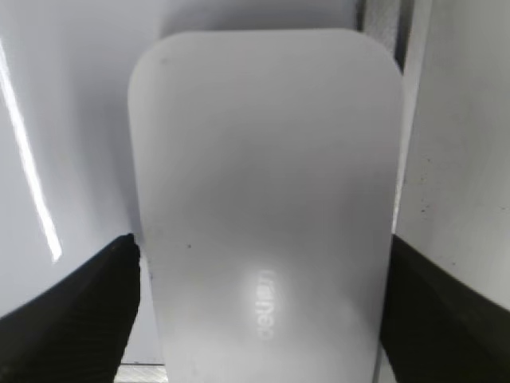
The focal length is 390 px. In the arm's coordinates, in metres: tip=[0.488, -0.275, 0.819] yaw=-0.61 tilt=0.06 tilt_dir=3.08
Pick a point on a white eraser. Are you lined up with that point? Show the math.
White eraser: pixel (264, 199)
Where the gripper would land: (253, 259)
Error right in the picture: about 0.003 m
Error up in the picture: about 0.029 m
Picture right, in the arm's axes = (cos(yaw), sin(yaw)) = (cos(-0.61), sin(-0.61)) = (0.820, -0.573)
Picture up, in the arm's axes = (-sin(yaw), cos(yaw)) = (0.573, 0.820)
Move = error right * picture right + error up * picture up = 0.003 * (0.820, -0.573) + 0.029 * (0.573, 0.820) = (0.019, 0.022) m
Goal = tip + move = (0.488, -0.275) + (0.019, 0.022) = (0.507, -0.253) m
Distance to move = sqrt(0.019^2 + 0.022^2) = 0.029 m
Lined up (within 0.02 m)? 0.029 >= 0.02, so no
